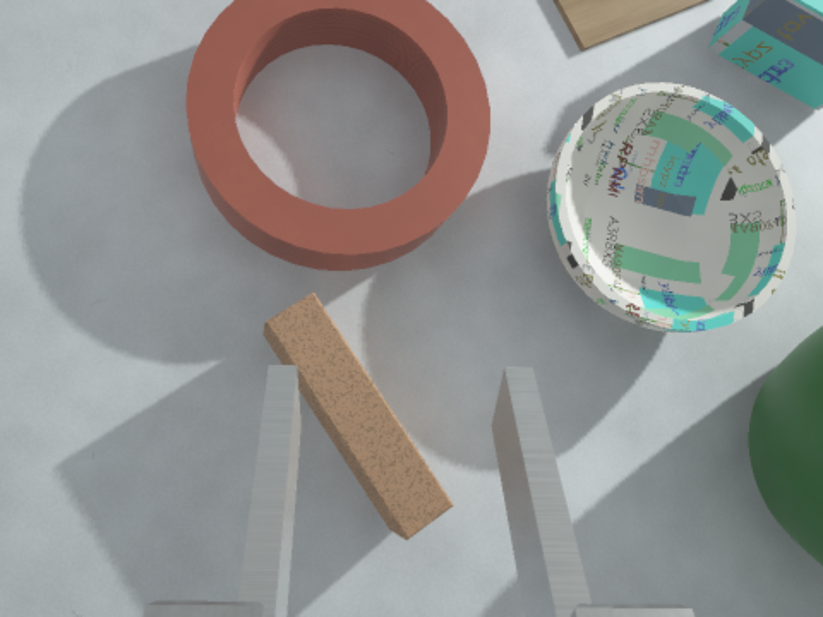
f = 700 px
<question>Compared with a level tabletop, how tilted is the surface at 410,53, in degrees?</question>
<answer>About 90°</answer>
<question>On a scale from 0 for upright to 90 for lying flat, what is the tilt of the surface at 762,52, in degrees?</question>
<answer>About 0°</answer>
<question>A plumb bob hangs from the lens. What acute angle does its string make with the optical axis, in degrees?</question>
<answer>About 17°</answer>
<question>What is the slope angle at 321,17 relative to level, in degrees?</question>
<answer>About 89°</answer>
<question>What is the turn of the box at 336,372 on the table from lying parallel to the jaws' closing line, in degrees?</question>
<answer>About 56°</answer>
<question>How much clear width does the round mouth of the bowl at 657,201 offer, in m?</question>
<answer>About 0.086 m</answer>
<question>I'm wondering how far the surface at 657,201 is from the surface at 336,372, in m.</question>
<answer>About 0.154 m</answer>
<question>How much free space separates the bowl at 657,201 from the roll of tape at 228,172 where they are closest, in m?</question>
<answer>About 0.024 m</answer>
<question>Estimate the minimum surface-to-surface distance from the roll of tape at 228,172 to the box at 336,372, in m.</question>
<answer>About 0.015 m</answer>
